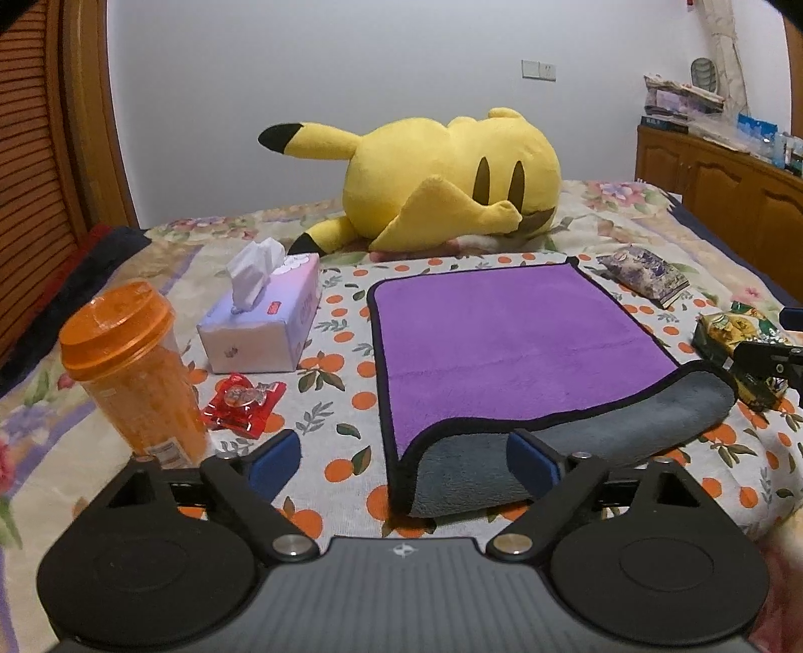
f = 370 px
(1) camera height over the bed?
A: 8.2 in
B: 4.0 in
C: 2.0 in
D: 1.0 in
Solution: A
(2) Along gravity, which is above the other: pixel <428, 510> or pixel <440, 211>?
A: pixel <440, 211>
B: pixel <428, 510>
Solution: A
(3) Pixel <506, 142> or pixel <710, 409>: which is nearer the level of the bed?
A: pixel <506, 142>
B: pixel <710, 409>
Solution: B
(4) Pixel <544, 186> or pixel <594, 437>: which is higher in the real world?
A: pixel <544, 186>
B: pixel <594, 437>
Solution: A
